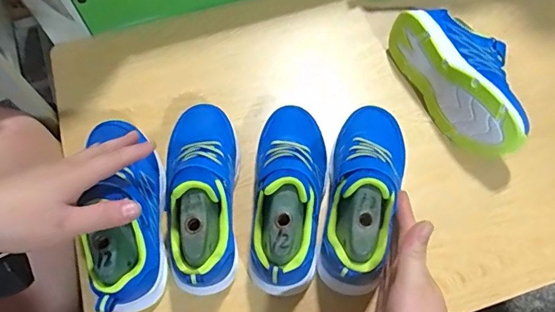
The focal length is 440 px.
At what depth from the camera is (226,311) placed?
440 millimetres

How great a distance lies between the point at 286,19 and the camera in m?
0.60

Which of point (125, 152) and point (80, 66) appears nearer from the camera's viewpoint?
point (125, 152)

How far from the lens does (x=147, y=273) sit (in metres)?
0.41

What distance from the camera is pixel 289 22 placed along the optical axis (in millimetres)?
600

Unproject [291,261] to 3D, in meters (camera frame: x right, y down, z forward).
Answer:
(0.013, 0.096, 0.396)

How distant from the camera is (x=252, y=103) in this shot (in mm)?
543

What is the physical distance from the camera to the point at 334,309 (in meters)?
0.45

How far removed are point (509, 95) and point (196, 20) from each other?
0.40m

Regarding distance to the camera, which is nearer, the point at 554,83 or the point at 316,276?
the point at 316,276

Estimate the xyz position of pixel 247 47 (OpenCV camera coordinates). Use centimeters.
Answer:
(-4.1, -14.4, 58.2)

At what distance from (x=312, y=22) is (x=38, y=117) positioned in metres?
0.36

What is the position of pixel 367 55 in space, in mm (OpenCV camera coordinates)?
(118, -132, 575)

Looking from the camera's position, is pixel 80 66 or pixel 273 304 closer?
pixel 273 304

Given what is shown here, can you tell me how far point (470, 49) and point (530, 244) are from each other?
8.81 inches

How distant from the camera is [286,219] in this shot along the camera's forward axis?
1.286ft

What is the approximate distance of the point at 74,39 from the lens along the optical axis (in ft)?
1.89

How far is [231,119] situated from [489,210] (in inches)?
12.35

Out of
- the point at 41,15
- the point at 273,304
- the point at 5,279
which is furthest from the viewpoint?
the point at 41,15

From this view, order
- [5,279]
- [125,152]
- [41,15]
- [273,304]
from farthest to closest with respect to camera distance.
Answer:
[41,15] → [273,304] → [125,152] → [5,279]

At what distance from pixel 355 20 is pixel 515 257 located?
1.160ft

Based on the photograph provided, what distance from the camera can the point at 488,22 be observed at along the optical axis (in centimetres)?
58.8

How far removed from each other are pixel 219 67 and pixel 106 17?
0.527ft
